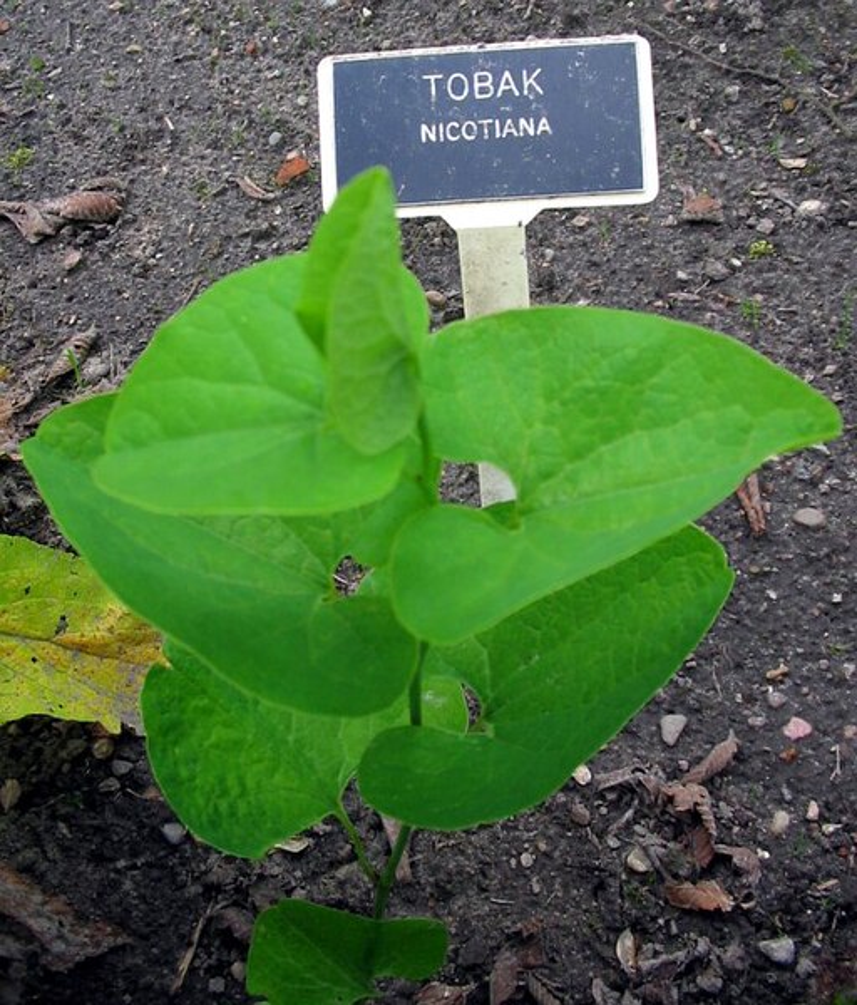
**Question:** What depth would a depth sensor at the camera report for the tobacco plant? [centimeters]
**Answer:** about 47.3 cm

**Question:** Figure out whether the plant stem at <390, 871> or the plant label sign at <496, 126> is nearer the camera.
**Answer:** the plant stem

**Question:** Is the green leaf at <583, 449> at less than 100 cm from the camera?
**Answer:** yes

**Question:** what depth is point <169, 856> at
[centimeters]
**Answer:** about 73.3 cm

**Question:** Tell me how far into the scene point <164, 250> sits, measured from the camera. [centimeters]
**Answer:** about 93.6 cm

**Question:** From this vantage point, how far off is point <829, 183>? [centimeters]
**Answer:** about 92.2 cm

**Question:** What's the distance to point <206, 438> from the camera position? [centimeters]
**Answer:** about 46.9 cm

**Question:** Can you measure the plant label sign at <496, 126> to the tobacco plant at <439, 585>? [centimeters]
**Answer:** about 28.9 cm

